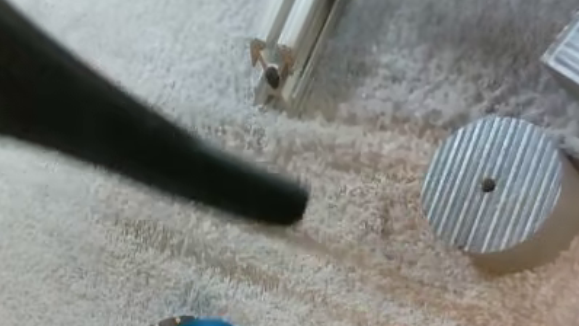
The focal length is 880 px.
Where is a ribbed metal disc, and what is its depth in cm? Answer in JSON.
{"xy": [502, 198], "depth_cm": 30.5}
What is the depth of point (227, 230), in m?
0.41
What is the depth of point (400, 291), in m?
0.35
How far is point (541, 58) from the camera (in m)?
0.31
